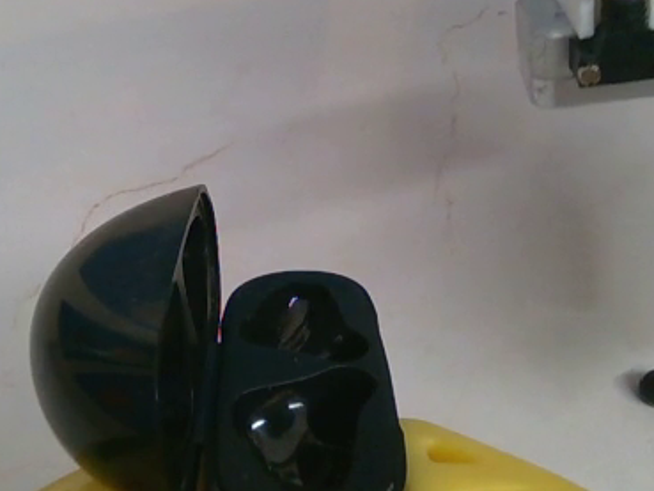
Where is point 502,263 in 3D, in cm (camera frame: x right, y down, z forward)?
(7.6, 0.7, 30.5)

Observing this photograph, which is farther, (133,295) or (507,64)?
(507,64)

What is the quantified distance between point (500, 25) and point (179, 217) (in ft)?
1.330

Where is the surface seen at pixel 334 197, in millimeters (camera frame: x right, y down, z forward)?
(3, -22, 316)

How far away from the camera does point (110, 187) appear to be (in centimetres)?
30.1

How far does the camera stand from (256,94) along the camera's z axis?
1.176 ft

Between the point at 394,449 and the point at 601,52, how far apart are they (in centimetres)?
13.5

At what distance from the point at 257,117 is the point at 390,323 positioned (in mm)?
131

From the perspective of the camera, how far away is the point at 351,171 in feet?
1.082

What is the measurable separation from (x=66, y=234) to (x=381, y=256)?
131 millimetres

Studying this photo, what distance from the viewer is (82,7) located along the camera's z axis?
1.272ft

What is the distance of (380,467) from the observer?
7.3 centimetres

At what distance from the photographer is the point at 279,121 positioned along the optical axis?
1.139ft

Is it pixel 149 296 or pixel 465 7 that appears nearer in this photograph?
pixel 149 296

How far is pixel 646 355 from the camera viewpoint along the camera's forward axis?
0.285 metres

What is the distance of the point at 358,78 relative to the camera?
1.247 feet

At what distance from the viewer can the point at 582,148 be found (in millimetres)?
369

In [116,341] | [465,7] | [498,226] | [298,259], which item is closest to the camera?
[116,341]

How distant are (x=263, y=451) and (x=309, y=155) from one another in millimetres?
264

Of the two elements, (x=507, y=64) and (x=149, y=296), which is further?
(x=507, y=64)

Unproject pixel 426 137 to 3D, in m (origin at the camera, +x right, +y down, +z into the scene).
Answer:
(0.050, -0.056, 0.355)

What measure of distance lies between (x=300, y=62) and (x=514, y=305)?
0.181 meters

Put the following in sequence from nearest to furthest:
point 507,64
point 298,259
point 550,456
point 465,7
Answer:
point 550,456
point 298,259
point 507,64
point 465,7
